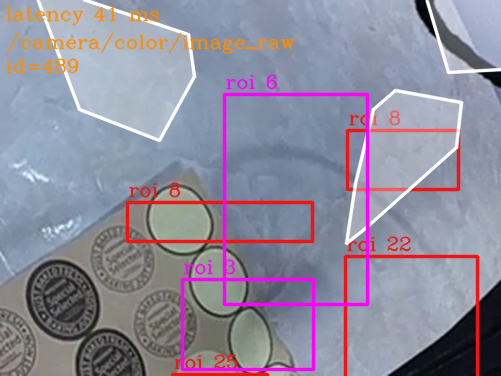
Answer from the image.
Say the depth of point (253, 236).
0.264 m
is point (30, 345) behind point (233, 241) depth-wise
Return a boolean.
false
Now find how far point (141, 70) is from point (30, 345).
0.125 m
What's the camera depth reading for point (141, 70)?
0.253 m
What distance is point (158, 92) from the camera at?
0.255 m
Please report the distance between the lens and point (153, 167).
0.241 m
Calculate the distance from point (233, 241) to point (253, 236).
0.014 m
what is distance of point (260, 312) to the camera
0.249 m
